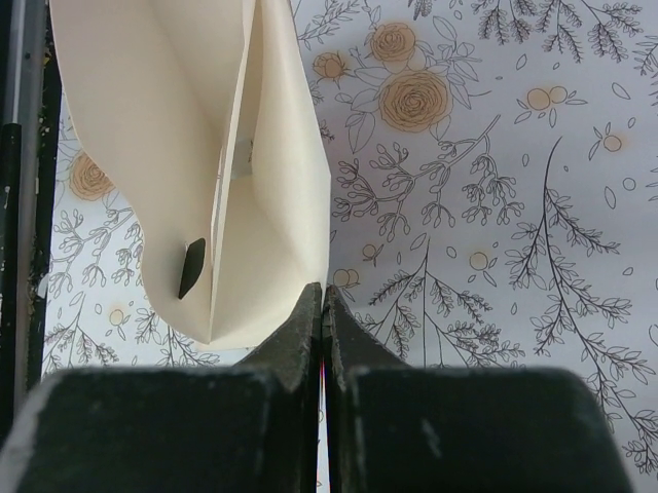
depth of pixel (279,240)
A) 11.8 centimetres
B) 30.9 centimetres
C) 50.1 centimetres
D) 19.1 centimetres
D) 19.1 centimetres
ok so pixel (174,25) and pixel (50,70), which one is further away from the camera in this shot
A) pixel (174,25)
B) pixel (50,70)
B) pixel (50,70)
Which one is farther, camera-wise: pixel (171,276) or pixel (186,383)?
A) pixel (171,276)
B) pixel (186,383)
A) pixel (171,276)
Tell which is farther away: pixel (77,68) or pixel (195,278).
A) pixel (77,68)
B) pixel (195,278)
B) pixel (195,278)
